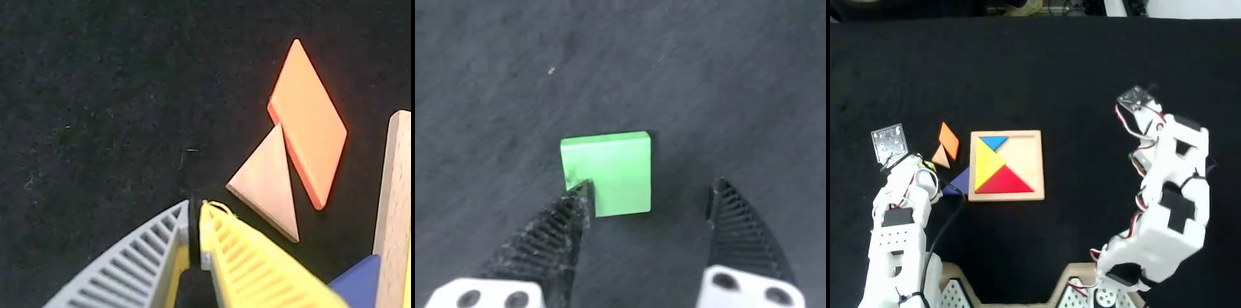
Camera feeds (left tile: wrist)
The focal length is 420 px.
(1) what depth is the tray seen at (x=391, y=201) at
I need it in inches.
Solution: In this image, the depth of the tray seen at (x=391, y=201) is roughly 6.5 inches.
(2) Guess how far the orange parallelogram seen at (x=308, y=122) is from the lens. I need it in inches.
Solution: The camera depth at the orange parallelogram seen at (x=308, y=122) is 6.8 inches.
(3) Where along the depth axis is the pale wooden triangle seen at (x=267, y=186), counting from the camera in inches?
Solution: The distance from the camera to the pale wooden triangle seen at (x=267, y=186) is 6.4 inches.
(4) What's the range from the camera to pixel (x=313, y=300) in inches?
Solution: Pixel (x=313, y=300) appears at a camera distance of 3.5 inches.
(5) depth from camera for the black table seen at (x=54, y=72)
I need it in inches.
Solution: The camera sees the black table seen at (x=54, y=72) at a depth of 7.0 inches.
